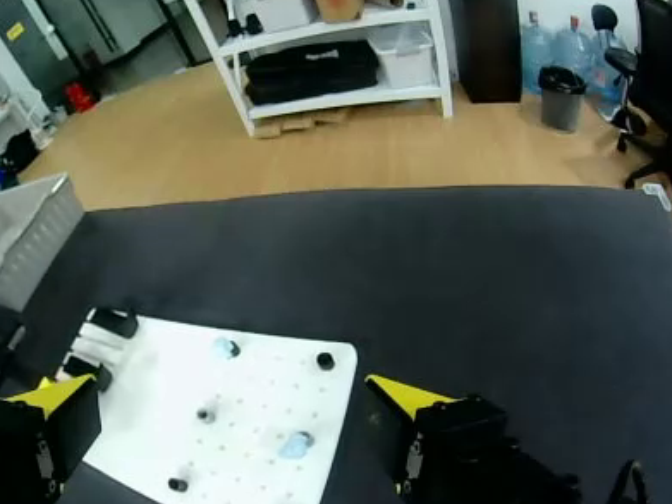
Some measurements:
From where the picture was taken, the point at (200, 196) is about 173 cm away.
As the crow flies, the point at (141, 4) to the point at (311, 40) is 236 cm.
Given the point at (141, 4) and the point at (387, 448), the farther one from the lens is the point at (141, 4).
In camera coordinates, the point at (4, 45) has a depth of 249 cm.
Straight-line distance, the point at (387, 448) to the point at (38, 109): 514 cm.
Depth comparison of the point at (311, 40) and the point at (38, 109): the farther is the point at (38, 109).
